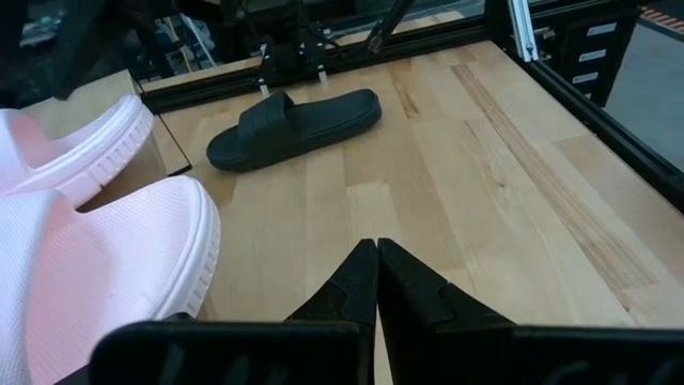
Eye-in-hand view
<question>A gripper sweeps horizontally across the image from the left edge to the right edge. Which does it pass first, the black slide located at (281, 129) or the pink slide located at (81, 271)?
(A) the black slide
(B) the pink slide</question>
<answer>B</answer>
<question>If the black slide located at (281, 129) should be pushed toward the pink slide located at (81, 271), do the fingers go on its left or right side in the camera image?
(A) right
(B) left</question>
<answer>A</answer>
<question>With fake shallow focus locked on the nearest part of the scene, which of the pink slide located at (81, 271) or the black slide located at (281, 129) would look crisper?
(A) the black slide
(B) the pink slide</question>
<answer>B</answer>
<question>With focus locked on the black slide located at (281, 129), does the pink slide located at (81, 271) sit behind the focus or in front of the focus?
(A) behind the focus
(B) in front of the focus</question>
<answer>B</answer>
